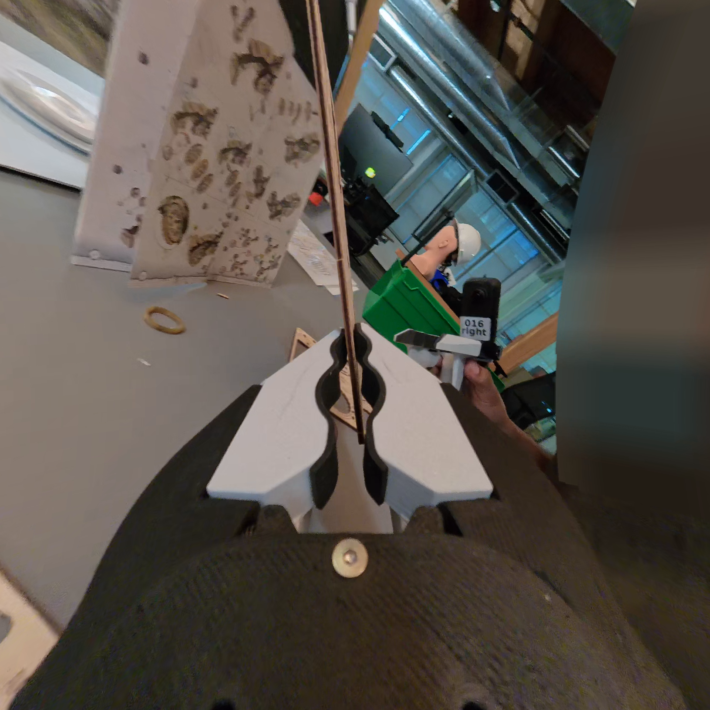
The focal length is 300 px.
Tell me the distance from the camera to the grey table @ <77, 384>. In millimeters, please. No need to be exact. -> Approx. 123 millimetres.
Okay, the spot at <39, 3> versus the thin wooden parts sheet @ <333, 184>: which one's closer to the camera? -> The thin wooden parts sheet @ <333, 184>.
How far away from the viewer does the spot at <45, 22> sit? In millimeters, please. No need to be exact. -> Approx. 1923 millimetres.
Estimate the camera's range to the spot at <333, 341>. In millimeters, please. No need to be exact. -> Approx. 118 millimetres.
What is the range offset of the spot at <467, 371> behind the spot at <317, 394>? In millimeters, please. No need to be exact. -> Approx. 233 millimetres.
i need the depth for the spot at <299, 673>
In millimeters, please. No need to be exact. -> Approx. 39 millimetres.
